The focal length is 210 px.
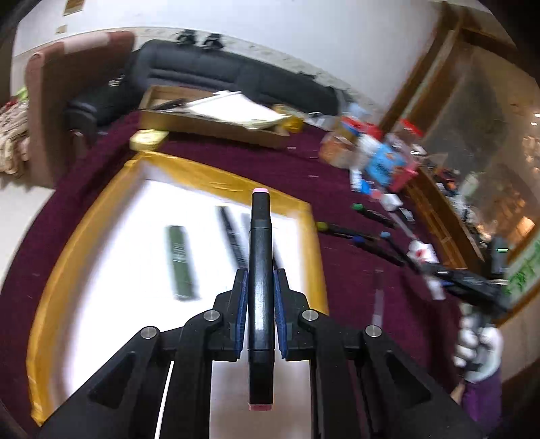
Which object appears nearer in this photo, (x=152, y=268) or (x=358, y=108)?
(x=152, y=268)

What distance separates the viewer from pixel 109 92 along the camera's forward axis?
0.852 metres

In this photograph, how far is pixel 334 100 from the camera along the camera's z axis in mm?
1363

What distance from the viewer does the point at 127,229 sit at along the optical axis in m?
0.192

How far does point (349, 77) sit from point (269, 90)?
0.763 meters

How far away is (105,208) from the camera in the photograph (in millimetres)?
172

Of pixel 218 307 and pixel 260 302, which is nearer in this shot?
pixel 218 307

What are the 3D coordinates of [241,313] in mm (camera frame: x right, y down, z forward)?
(-8, 38, 82)

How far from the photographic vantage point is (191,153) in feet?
1.071

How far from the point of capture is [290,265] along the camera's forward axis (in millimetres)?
244

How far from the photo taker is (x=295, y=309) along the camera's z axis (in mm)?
82

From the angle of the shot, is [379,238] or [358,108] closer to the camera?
[379,238]

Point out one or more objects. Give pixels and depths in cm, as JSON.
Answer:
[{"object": "black marker", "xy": [260, 257], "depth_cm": 12.1}, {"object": "white tray", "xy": [101, 257], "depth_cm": 16.0}]

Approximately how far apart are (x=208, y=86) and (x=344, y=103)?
3.237ft

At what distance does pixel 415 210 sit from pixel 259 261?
0.674 meters

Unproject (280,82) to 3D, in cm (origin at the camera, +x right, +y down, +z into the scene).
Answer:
(15.0, -100.3, 124.7)

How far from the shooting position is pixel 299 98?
1.330m

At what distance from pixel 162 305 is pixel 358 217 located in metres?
0.386
